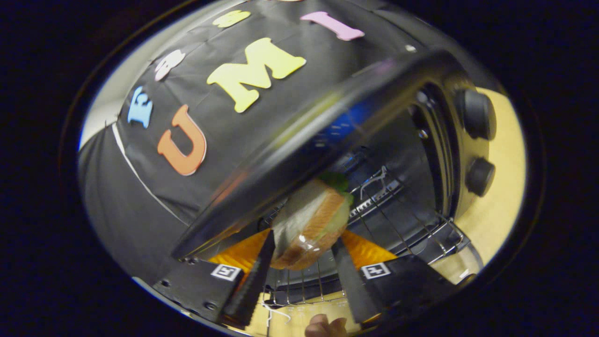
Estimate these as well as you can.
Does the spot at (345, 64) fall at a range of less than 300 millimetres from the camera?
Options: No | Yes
No
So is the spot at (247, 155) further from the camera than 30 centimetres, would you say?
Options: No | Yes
Yes
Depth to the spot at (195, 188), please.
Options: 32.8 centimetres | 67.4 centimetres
67.4 centimetres
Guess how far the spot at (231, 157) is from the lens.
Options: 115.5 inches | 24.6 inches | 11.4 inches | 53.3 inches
24.6 inches
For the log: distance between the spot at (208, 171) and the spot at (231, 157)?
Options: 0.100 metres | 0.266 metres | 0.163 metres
0.163 metres
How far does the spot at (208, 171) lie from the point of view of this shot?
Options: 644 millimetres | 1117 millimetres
644 millimetres
